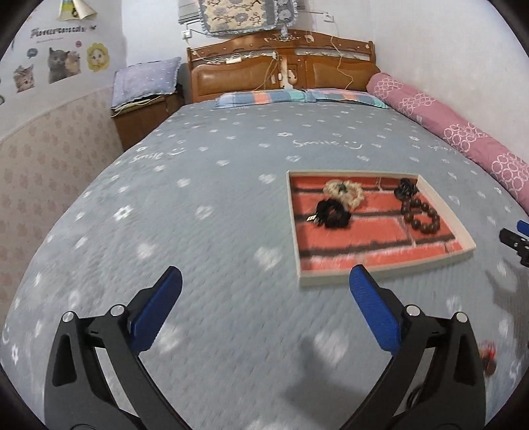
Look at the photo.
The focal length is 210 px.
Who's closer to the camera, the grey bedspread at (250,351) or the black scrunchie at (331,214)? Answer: grey bedspread
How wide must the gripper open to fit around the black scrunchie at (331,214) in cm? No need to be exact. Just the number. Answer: 6
